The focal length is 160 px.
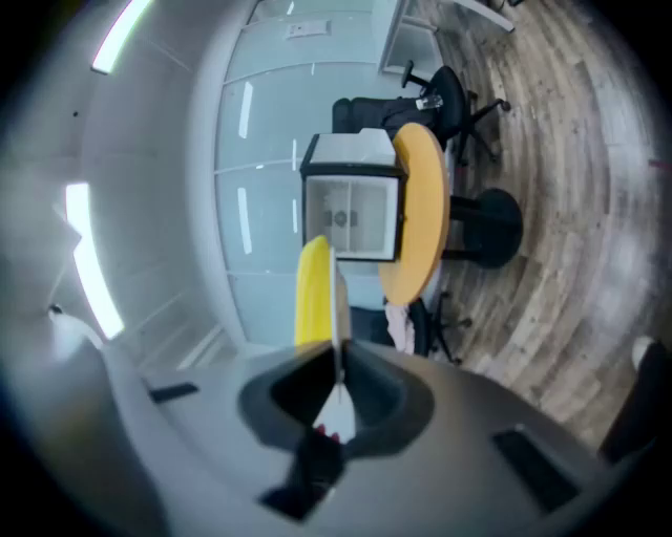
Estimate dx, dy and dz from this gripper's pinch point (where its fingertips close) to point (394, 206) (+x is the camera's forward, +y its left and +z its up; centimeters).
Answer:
(55.6, -25.8, 31.6)

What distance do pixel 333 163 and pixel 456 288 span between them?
1324 mm

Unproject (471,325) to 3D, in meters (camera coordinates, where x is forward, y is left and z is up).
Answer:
(0.940, -1.008, -0.459)

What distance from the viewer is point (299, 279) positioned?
143mm

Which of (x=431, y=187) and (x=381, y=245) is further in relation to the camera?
(x=381, y=245)

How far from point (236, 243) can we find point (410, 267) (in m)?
1.604

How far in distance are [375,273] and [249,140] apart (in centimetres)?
173.2

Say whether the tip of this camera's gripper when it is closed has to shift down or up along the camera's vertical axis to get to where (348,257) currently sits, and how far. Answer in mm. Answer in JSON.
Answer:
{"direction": "up", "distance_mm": 87}

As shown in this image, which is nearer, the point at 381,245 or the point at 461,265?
the point at 381,245

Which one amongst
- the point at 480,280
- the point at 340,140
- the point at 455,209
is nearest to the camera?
the point at 455,209

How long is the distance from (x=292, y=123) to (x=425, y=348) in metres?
2.116

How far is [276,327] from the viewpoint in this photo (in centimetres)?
178.4

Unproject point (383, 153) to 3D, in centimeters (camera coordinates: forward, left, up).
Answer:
(55.6, -18.6, 45.5)

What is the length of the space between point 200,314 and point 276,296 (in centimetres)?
135.5

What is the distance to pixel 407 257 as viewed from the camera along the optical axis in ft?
2.088

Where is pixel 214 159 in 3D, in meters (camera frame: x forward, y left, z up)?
(1.184, 1.248, 1.064)

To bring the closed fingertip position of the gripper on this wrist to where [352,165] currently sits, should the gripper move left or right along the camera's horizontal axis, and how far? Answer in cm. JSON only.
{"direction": "right", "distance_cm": 6.5}

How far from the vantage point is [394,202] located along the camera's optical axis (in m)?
0.662

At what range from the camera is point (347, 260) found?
2.386 feet

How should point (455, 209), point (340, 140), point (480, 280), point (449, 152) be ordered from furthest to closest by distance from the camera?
point (449, 152) > point (480, 280) > point (340, 140) > point (455, 209)

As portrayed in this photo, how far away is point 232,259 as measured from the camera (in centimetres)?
152.9

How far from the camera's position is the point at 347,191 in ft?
2.709

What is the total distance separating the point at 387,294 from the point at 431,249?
1.653 ft

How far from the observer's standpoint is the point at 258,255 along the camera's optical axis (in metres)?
1.487

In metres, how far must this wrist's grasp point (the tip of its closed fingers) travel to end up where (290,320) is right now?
1.807

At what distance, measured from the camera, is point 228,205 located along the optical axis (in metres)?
1.338
